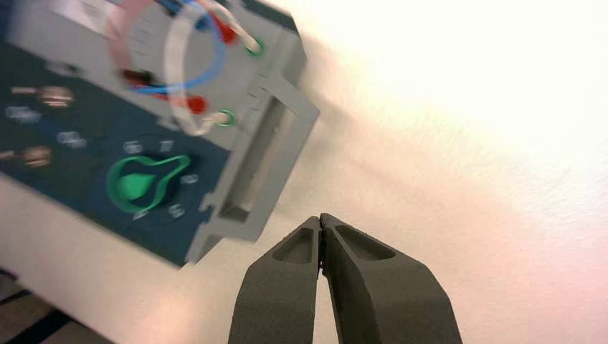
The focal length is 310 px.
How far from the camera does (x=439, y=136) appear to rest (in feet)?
0.985

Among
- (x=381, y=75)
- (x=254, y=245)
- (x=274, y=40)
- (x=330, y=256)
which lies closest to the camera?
(x=330, y=256)

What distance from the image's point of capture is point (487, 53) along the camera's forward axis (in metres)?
0.284

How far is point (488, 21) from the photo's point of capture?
280 millimetres

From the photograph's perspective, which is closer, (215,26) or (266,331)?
(266,331)

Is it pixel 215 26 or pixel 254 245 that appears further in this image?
pixel 254 245

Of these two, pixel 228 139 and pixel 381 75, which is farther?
pixel 381 75

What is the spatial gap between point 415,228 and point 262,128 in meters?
0.191

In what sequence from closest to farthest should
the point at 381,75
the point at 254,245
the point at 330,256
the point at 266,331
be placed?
the point at 266,331
the point at 330,256
the point at 381,75
the point at 254,245

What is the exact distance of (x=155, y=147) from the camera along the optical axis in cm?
24.1

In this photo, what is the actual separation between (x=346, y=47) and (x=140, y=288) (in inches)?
14.08

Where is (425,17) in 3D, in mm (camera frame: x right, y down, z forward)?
(116, -144, 285)

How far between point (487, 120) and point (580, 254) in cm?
16.6

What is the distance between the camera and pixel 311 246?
0.328 feet

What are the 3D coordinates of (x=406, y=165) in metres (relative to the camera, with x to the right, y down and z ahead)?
(0.104, -0.005, 0.308)

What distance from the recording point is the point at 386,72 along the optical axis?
0.296 metres

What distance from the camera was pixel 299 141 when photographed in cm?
22.8

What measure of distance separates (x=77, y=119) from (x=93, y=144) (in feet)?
0.077

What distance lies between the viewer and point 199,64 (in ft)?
0.749

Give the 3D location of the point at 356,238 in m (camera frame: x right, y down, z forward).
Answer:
(0.019, 0.024, 0.106)

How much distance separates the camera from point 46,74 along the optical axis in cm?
24.3

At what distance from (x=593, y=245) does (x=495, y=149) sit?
138 millimetres

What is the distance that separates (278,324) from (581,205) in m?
0.359
